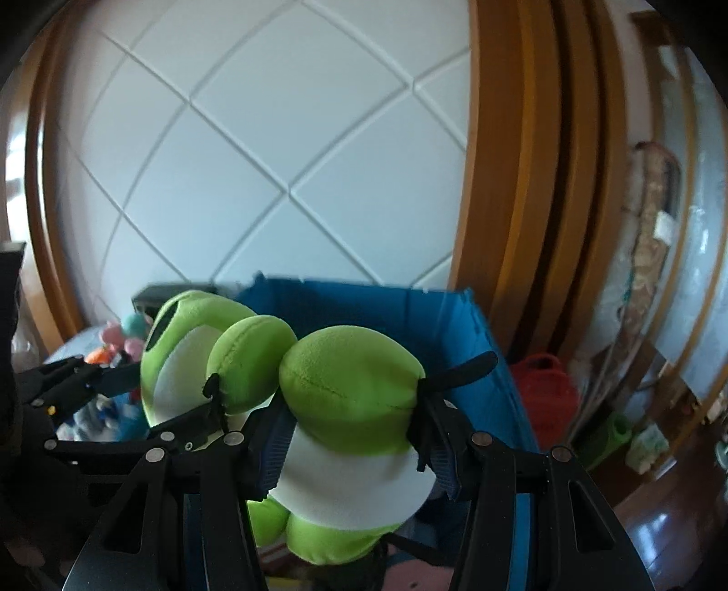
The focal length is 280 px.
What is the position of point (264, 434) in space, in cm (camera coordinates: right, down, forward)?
(-3.0, 4.0, 7.7)

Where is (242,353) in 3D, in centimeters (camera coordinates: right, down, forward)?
(-4.5, 1.8, 10.0)

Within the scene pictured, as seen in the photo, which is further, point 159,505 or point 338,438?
point 338,438

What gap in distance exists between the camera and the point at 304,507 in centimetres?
10.5

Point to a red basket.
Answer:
(545, 391)

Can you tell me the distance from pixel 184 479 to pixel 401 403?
0.076 m

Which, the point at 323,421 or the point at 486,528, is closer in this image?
the point at 486,528

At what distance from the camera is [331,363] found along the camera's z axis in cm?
9.6

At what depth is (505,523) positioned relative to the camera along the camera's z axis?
0.136 feet

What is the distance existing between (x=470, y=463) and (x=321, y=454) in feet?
0.204

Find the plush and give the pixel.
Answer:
(351, 399)

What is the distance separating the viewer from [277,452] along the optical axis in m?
0.083

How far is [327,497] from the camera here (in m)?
0.103

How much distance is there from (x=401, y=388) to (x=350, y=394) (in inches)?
0.76

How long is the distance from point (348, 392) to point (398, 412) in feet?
0.067

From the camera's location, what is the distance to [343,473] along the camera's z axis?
10.2cm

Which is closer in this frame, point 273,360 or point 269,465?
point 269,465

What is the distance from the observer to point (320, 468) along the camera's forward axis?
10.3 centimetres

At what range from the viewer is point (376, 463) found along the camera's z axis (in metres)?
0.102
